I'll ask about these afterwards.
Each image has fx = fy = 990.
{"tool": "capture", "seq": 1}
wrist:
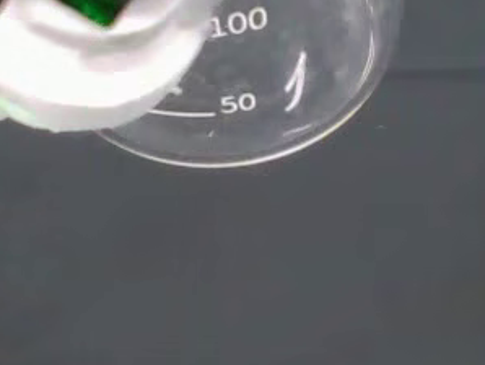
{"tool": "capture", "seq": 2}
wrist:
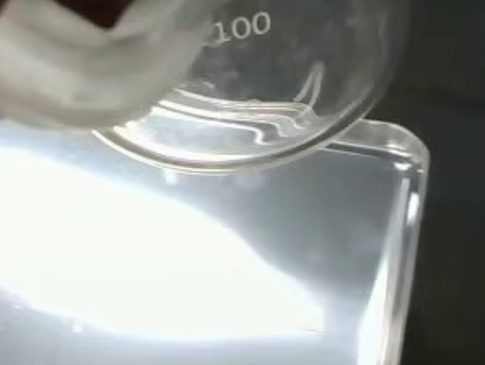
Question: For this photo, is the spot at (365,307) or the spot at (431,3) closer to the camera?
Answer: The spot at (365,307)

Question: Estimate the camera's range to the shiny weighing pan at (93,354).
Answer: Around 0.282 m

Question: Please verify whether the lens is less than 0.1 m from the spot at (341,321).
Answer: No

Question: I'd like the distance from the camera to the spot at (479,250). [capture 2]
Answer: Around 0.396 m

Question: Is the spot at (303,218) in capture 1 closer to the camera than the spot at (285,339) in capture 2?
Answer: No

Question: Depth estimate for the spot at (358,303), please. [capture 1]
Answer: Around 0.387 m

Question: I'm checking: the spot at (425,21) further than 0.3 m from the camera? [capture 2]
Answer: Yes

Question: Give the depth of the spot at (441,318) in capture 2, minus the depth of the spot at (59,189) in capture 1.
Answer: -0.062 m

